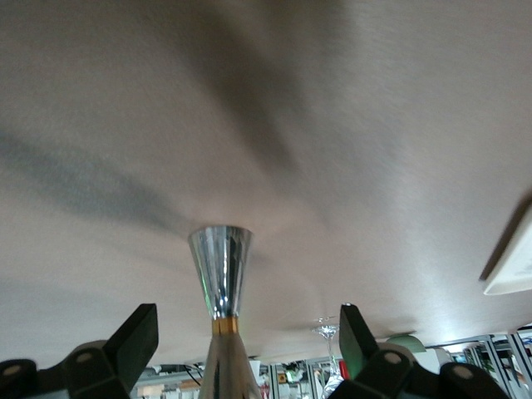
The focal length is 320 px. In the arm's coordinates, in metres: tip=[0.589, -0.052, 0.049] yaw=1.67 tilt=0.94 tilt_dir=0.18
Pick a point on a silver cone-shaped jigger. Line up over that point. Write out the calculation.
Silver cone-shaped jigger: at (219, 247)
Where the gripper would land: (240, 239)
Offset right in the image ~ -0.013 m
Offset up in the image ~ 0.002 m
Image right, in the arm's axes = (cos(yaw), sin(yaw)) = (cos(1.67), sin(1.67)) = (-0.099, 0.995)
Image up, in the arm's axes = (-sin(yaw), cos(yaw)) = (-0.995, -0.099)
Move = offset right * image right + offset up * image up = -0.013 * (-0.099, 0.995) + 0.002 * (-0.995, -0.099) = (-0.001, -0.013) m
Target = tip + move = (0.589, -0.052) + (-0.001, -0.013) = (0.588, -0.065) m
Length of the move = sqrt((-0.001)**2 + (-0.013)**2) = 0.013 m
Already lined up (within 0.02 m)? 0.013 < 0.02, so yes
